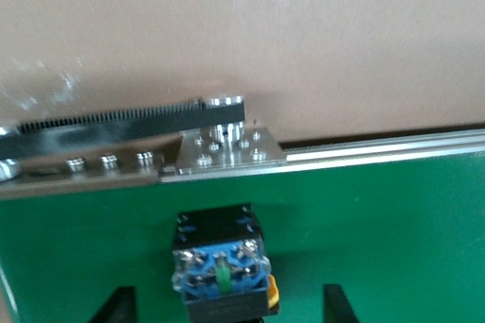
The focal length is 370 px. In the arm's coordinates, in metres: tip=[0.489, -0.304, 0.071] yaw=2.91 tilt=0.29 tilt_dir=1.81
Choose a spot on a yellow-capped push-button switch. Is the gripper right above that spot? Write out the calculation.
Yellow-capped push-button switch: pixel (224, 284)
Going straight down, the gripper lands at: (231, 297)
Offset right in the image ≈ -0.003 m
Offset up in the image ≈ 0.023 m
Image right, in the arm's axes = (cos(yaw), sin(yaw)) = (cos(2.91), sin(2.91)) = (-0.973, 0.230)
Image up, in the arm's axes = (-sin(yaw), cos(yaw)) = (-0.230, -0.973)
Move = offset right × image right + offset up × image up = -0.003 × (-0.973, 0.230) + 0.023 × (-0.230, -0.973) = (-0.002, -0.023) m
New position = tip + move = (0.489, -0.304) + (-0.002, -0.023) = (0.487, -0.327) m
Distance to move = √((-0.002)² + (-0.023)²) = 0.023 m
Lined up (within 0.02 m)? 0.023 ≥ 0.02, so no
